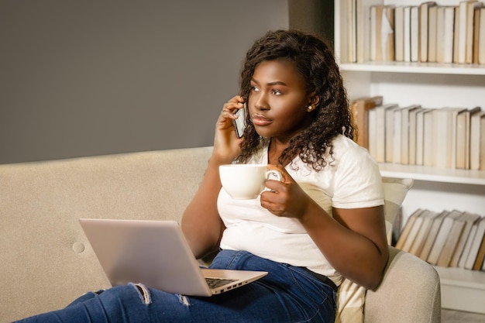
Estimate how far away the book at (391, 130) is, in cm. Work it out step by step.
Endpoints: (392, 106), (386, 162)
Physical span ≈ 22.9 cm
Span in pixels = √((392 - 386)² + (162 - 106)²) = 56 px
Focal length ≈ 770 px
Distance from the camera = focal length × physical span / span in pixels = 770 × 22.9 / 56 = 314.9 cm
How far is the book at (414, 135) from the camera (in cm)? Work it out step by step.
Endpoints: (417, 107), (409, 164)
Physical span ≈ 23.3 cm
Span in pixels = √((417 - 409)² + (164 - 107)²) = 58 px
Distance from the camera = focal length × physical span / span in pixels = 770 × 23.3 / 58 = 309.3 cm
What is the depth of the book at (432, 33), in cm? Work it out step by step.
Endpoints: (433, 5), (431, 62)
Physical span ≈ 22.2 cm
Span in pixels = √((433 - 431)² + (62 - 5)²) = 57 px
Distance from the camera = focal length × physical span / span in pixels = 770 × 22.2 / 57 = 299.9 cm
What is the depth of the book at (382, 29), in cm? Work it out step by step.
Endpoints: (382, 5), (382, 61)
Physical span ≈ 22.6 cm
Span in pixels = 61 - 5 = 56 px
Distance from the camera = focal length × physical span / span in pixels = 770 × 22.6 / 56 = 310.8 cm
